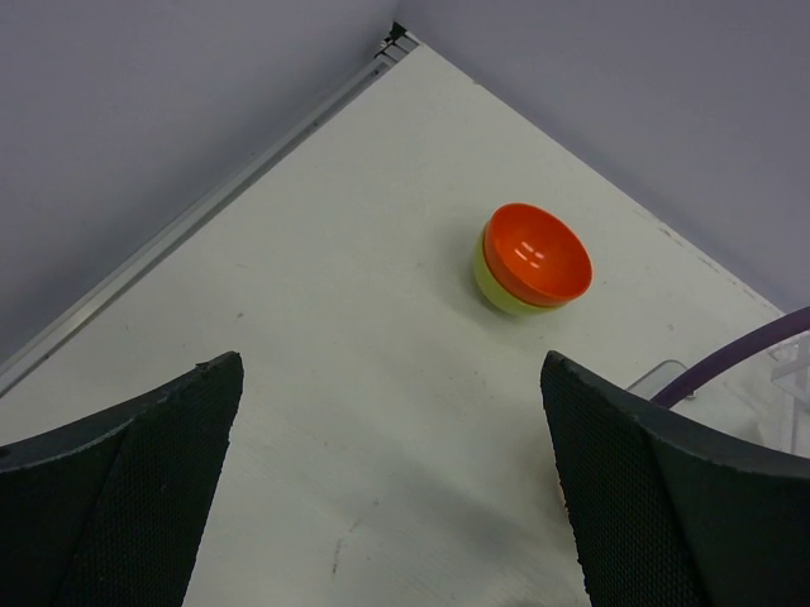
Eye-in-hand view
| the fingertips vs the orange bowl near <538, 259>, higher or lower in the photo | Lower. |
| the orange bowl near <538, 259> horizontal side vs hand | Right. |
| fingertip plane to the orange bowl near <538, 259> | 28.9 cm. |
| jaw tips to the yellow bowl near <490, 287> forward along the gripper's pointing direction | 24.5 cm. |
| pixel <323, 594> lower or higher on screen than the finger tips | Lower. |
